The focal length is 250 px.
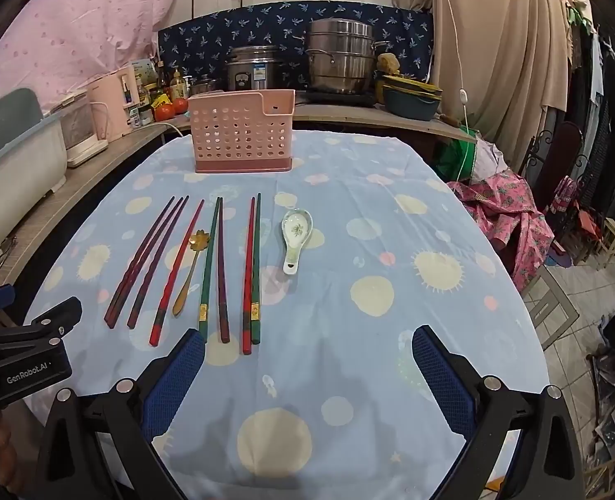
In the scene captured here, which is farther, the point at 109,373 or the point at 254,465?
the point at 109,373

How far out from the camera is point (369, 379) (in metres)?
0.18

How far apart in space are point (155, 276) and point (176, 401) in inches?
8.69

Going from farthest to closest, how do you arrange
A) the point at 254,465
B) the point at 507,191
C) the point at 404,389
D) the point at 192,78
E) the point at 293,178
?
the point at 192,78 → the point at 507,191 → the point at 293,178 → the point at 404,389 → the point at 254,465

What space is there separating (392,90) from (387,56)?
0.878 ft

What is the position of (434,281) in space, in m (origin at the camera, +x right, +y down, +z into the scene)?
(0.142, 0.035, 0.260)

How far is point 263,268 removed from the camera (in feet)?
0.88

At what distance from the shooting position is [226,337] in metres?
0.20

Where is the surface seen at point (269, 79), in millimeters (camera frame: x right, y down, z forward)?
(-159, -719, 894)

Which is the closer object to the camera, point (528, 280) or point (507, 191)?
point (528, 280)

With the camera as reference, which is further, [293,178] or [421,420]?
[293,178]

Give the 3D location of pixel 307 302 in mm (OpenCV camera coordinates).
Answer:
(0, 49, 240)

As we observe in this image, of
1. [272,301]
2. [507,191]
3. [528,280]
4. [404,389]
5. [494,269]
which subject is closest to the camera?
[404,389]

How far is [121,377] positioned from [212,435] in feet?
0.34

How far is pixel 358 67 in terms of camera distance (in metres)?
0.78

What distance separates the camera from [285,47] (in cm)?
98.2

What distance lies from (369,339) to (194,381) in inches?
6.05

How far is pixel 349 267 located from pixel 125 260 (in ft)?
0.92

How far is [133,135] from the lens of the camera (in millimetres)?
607

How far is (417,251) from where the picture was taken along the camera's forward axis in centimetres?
29.4

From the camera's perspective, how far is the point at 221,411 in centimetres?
15.6

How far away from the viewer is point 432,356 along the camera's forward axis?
0.288ft

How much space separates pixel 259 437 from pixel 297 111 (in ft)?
2.79
